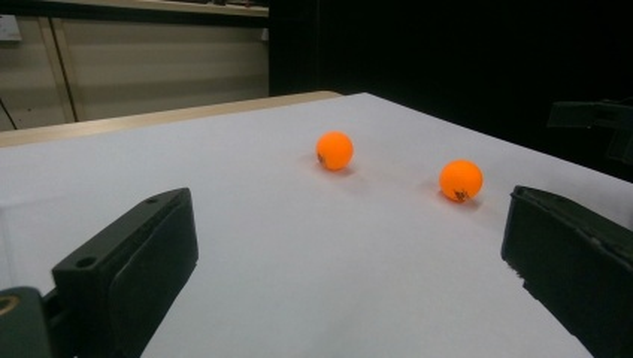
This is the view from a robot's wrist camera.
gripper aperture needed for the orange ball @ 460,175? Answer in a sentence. The orange ball @ 460,175 is roughly 3.8 centimetres across.
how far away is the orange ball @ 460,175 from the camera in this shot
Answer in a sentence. From the lens, the orange ball @ 460,175 is about 30.4 centimetres away.
